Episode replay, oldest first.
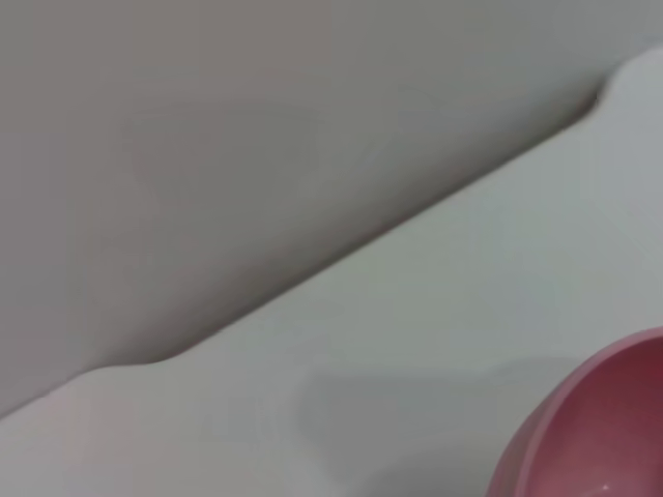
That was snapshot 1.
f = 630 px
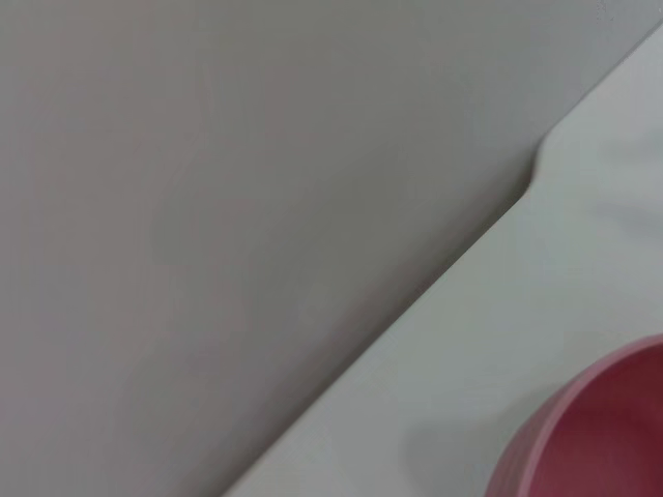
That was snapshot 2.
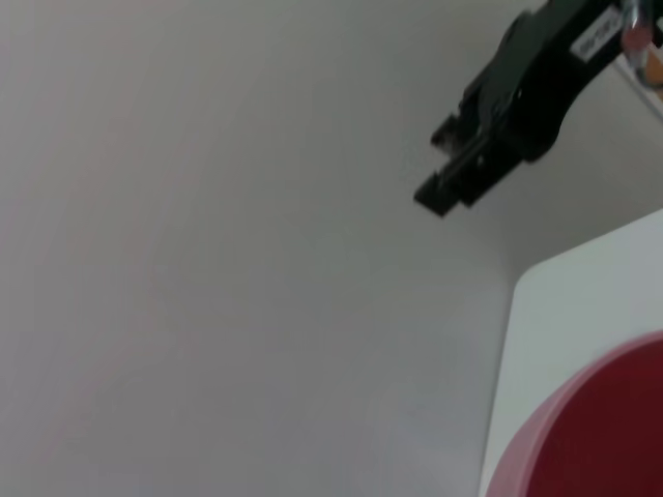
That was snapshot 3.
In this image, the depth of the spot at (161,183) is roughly 49.4 cm.
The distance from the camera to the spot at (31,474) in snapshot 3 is 36.2 cm.
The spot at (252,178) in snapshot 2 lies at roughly 32.3 cm from the camera.
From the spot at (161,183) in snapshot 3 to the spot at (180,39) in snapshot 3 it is 15.7 cm.
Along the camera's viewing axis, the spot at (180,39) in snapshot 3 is 57.0 cm out.
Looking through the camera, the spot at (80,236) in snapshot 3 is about 43.9 cm away.
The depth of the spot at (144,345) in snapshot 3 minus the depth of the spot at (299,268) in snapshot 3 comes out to -10.7 cm.
